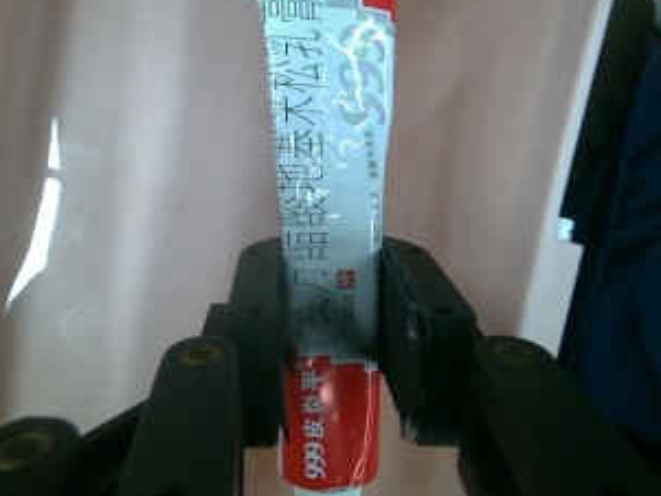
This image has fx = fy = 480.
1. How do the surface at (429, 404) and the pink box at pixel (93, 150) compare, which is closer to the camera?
The surface at (429, 404).
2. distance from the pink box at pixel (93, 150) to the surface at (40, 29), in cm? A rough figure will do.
Around 5 cm.
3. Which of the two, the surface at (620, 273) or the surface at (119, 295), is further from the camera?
The surface at (620, 273).
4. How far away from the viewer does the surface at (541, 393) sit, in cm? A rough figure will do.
Around 7 cm.
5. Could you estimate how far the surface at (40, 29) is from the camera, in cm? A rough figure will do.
Around 17 cm.
